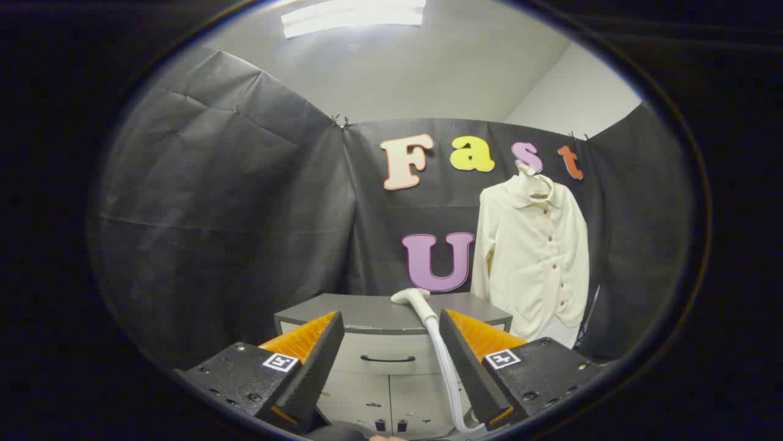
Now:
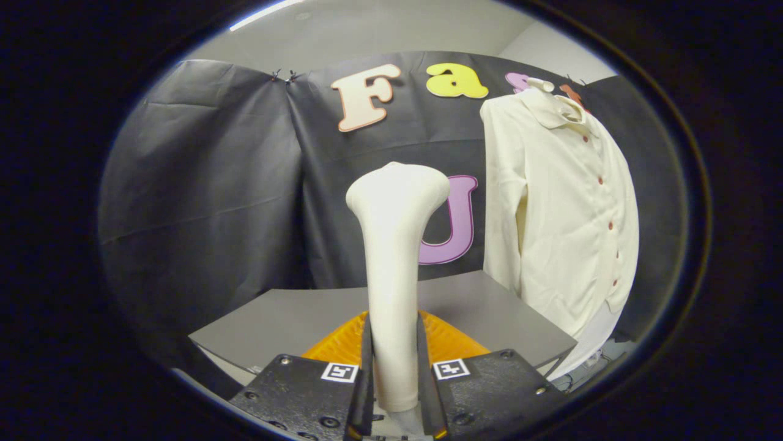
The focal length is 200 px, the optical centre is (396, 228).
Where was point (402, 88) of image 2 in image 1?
[432, 158]
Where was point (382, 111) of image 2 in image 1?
[416, 178]
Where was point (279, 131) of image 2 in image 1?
[339, 177]
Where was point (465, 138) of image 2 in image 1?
[471, 205]
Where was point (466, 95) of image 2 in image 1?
[477, 169]
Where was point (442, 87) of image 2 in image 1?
[461, 161]
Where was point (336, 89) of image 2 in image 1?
[384, 150]
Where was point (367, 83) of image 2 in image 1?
[408, 150]
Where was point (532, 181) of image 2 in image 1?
[498, 242]
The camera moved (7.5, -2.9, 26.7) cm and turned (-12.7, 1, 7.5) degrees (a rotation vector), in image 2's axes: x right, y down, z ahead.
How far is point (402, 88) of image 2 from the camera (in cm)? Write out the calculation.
In image 1: (432, 158)
Lens distortion: too large to triangulate
Depth ≈ 54.0 cm
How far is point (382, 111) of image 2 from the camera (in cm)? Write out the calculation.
In image 1: (416, 178)
Lens distortion: too large to triangulate
Depth ≈ 55.2 cm
